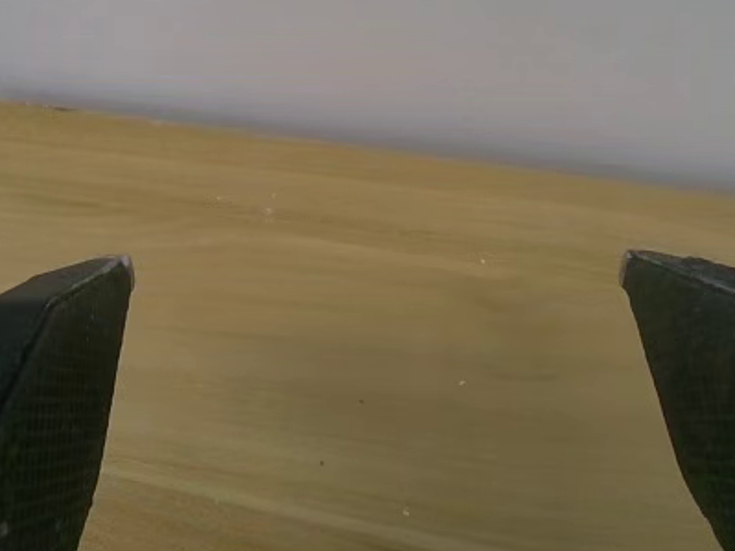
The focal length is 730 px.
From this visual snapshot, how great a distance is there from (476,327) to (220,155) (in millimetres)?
105

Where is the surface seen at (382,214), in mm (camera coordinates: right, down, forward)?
(4, -19, 221)

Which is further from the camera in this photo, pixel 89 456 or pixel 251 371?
pixel 251 371

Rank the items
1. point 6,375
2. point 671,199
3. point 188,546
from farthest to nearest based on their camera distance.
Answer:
point 671,199, point 188,546, point 6,375

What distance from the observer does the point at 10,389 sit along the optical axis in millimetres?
63

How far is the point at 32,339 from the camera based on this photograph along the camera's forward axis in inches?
2.67

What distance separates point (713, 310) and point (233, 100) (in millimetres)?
177

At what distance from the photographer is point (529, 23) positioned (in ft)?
0.613

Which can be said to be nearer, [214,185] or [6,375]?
[6,375]

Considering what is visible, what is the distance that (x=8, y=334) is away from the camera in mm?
69

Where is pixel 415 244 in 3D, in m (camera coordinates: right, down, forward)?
(0.013, -0.010, 0.214)

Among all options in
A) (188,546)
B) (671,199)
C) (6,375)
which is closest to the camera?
(6,375)

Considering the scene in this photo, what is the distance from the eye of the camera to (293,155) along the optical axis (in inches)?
9.36

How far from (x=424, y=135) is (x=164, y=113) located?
88 millimetres

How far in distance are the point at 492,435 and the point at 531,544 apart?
25mm

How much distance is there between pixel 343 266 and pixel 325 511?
0.070 m

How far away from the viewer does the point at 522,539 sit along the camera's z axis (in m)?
0.163

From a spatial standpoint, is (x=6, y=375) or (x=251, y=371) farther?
(x=251, y=371)

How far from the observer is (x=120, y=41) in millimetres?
217

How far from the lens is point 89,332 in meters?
0.083

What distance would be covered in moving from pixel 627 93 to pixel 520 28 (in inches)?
1.40

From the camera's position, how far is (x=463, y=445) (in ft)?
0.580

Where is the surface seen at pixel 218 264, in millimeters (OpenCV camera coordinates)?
(-45, -4, 214)
